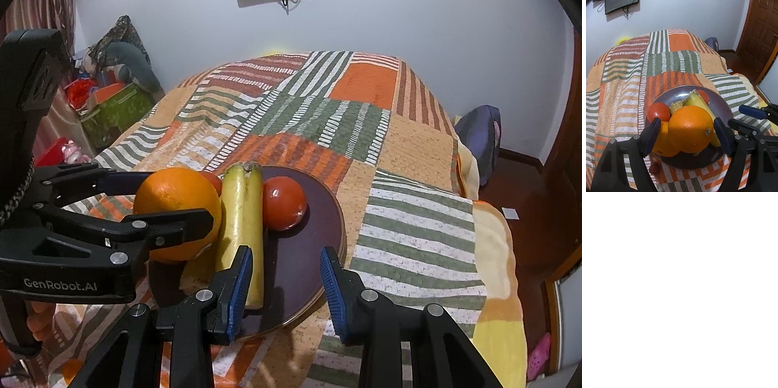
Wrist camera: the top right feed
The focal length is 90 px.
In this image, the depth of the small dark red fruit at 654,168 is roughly 12.6 cm.
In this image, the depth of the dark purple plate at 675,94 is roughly 22.3 cm.
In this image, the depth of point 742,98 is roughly 23.5 cm.
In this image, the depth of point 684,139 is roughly 8.9 cm.
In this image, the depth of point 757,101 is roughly 21.0 cm.
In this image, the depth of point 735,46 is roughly 158.3 cm.
